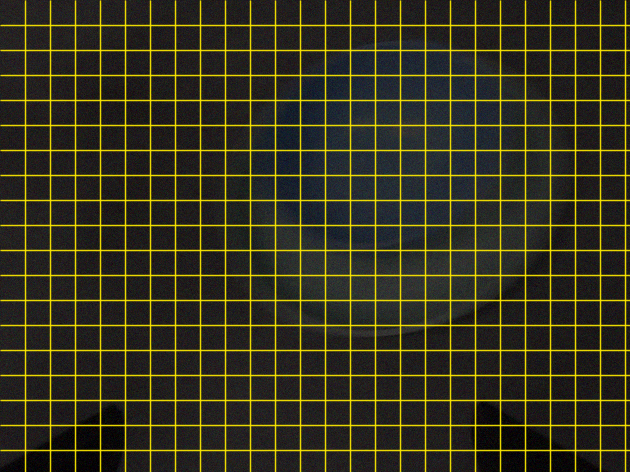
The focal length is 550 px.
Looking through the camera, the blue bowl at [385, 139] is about 37.2 centimeters away.
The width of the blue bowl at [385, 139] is 13.6 centimeters.
